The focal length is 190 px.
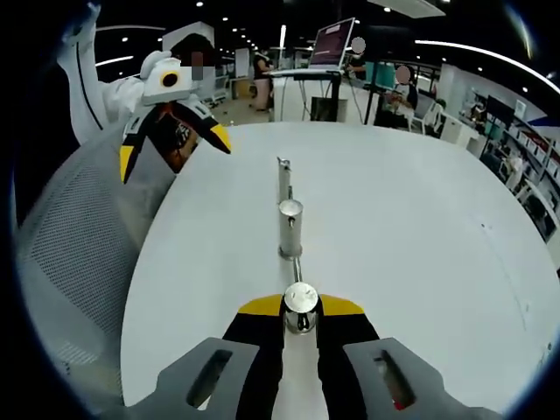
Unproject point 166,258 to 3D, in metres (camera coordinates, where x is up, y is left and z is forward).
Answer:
(-0.052, 0.148, 0.180)

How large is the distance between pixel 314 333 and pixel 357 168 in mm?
289

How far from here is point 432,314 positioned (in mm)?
133

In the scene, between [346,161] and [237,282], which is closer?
[237,282]

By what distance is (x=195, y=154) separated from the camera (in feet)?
1.224

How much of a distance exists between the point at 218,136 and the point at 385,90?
5.963 ft

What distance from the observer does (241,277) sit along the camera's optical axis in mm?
172

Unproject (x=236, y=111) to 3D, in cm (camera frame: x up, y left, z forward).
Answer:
(220.5, 118.3, 343.2)

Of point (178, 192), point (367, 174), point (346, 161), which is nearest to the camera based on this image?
point (178, 192)

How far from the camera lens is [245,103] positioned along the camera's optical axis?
4.046 metres

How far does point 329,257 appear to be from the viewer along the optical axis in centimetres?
19.1

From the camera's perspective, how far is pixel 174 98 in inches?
7.69

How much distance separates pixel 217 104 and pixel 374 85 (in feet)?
11.684

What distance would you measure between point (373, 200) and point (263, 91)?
11.756ft

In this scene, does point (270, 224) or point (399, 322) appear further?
point (270, 224)

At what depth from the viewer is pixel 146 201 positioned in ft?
0.790

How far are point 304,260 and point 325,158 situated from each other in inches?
9.12

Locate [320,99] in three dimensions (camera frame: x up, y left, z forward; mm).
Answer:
(1420, -355, 1963)

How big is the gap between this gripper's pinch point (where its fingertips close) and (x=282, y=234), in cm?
6.4

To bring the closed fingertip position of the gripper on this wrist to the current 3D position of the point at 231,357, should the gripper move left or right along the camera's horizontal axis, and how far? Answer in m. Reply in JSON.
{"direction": "left", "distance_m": 0.025}

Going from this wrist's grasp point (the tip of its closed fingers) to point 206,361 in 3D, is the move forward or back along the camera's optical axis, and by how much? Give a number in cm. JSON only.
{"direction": "back", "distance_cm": 8.2}

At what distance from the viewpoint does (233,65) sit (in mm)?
3725

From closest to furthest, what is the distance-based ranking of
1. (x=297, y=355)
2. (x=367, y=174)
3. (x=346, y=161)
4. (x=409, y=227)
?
1. (x=297, y=355)
2. (x=409, y=227)
3. (x=367, y=174)
4. (x=346, y=161)

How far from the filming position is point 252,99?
14.079 ft

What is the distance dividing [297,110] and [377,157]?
5.983ft

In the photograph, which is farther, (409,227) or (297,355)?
(409,227)

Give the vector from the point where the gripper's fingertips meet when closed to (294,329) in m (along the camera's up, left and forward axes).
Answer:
(-0.030, 0.002, 0.002)
